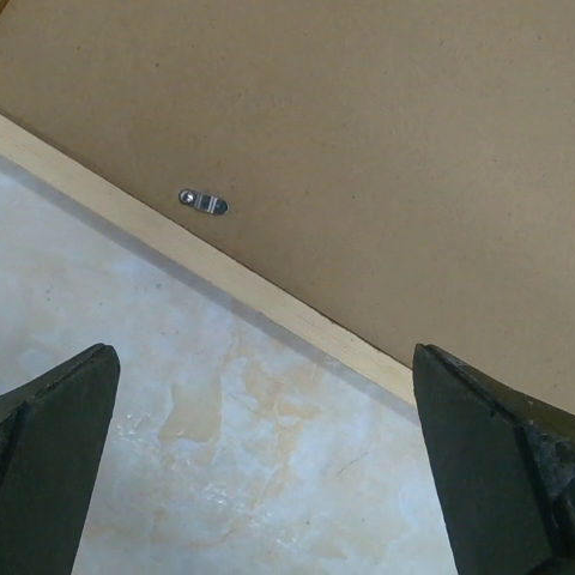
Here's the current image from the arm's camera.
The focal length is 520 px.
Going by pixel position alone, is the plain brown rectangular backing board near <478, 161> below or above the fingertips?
In the camera image, the plain brown rectangular backing board near <478, 161> is above the fingertips.

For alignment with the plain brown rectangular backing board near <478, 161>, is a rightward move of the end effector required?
Yes

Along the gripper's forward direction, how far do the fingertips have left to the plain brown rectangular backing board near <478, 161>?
About 5.2 inches along the axis.

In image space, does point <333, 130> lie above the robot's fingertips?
Yes.

